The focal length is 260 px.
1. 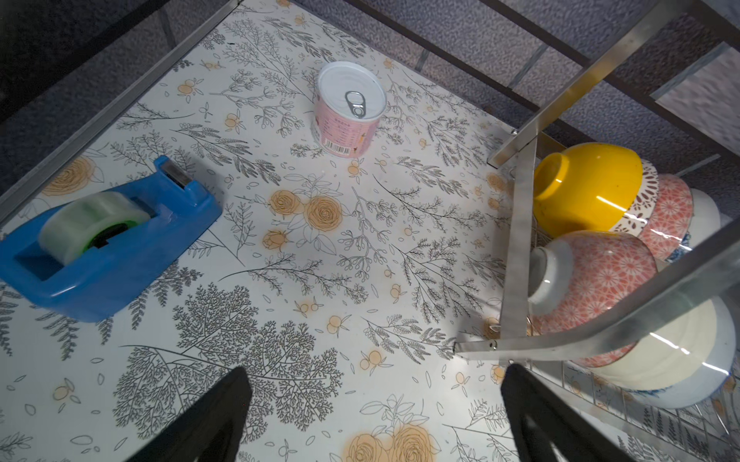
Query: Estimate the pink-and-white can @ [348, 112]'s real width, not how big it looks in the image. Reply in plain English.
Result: It's about 0.065 metres across.
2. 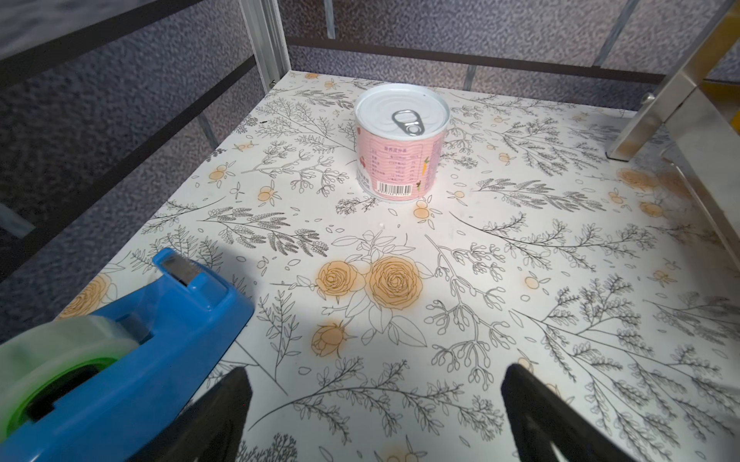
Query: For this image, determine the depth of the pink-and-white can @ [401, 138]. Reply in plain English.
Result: About 0.180 metres from the camera.
